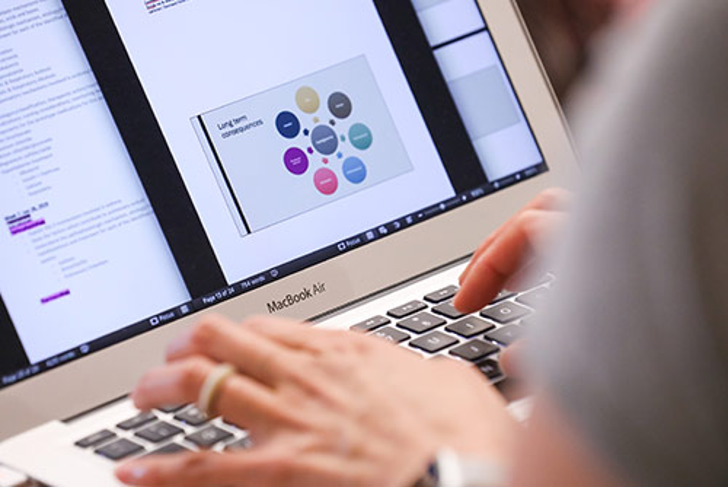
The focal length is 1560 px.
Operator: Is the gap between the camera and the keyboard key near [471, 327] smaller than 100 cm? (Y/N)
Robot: Y.
